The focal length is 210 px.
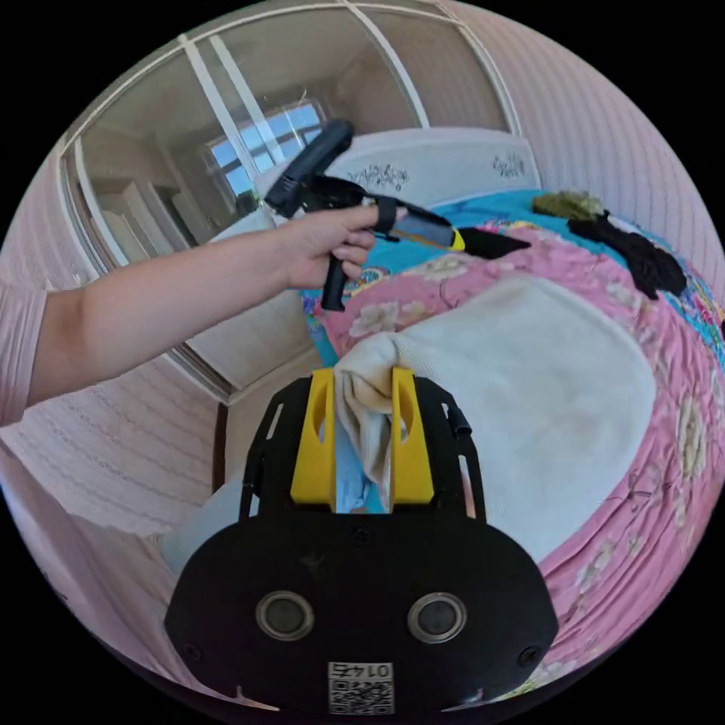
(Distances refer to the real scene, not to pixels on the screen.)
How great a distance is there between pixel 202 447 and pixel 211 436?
0.13 meters

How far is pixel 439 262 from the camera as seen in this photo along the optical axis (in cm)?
55.2

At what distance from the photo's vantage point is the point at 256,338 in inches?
49.36

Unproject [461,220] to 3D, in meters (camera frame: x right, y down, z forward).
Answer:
(0.465, -0.702, 0.781)

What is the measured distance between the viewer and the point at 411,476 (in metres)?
0.06

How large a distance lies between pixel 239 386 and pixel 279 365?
355 millimetres

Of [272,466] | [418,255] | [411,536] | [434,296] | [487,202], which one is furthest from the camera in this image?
[487,202]

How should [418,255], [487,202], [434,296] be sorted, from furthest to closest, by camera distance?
1. [487,202]
2. [418,255]
3. [434,296]

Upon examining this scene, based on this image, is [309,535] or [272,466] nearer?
[309,535]

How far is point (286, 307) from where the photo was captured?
1.20m

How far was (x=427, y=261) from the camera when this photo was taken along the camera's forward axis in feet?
1.90

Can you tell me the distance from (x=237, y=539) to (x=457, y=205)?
138.0 centimetres

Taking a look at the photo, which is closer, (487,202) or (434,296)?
(434,296)

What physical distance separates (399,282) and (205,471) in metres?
1.36

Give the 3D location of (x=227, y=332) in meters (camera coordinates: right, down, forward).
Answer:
(-0.834, -0.237, 1.152)

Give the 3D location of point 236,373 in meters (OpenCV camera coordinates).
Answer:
(-0.897, 0.018, 1.356)

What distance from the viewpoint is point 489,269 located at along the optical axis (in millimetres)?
446

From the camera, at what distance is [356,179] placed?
0.73m

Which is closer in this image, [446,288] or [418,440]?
[418,440]

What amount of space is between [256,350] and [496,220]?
1539mm

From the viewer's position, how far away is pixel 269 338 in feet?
4.23

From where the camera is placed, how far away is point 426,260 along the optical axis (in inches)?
23.29

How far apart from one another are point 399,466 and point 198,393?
1601mm
